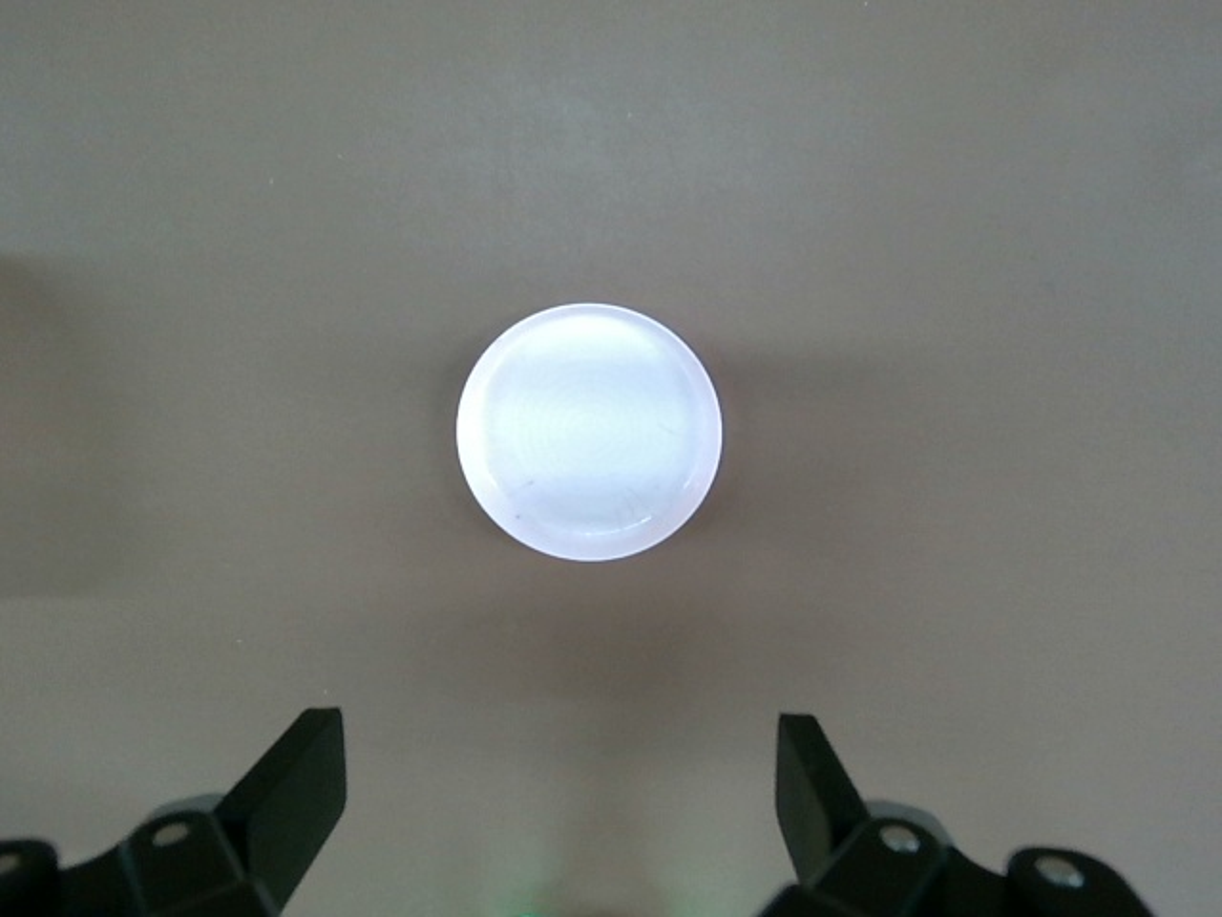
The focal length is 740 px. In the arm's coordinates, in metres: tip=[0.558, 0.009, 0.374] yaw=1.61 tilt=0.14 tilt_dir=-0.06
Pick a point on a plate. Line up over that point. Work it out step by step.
Plate: pixel (589, 430)
Where the gripper would land: (602, 411)
Error right in the picture ≈ -0.010 m
Error up in the picture ≈ -0.015 m
Picture right, in the arm's axes = (cos(yaw), sin(yaw)) = (cos(1.61), sin(1.61)) = (-0.039, 0.999)
Picture up, in the arm's axes = (-sin(yaw), cos(yaw)) = (-0.999, -0.039)
Move = error right * picture right + error up * picture up = -0.010 * (-0.039, 0.999) + (-0.015) * (-0.999, -0.039) = (0.015, -0.009) m
Goal = tip + move = (0.558, 0.009) + (0.015, -0.009) = (0.573, 0.000) m
Distance to move = sqrt(0.015^2 + (-0.009)^2) = 0.017 m
Lined up already (within 0.02 m)? 0.017 < 0.02, so yes
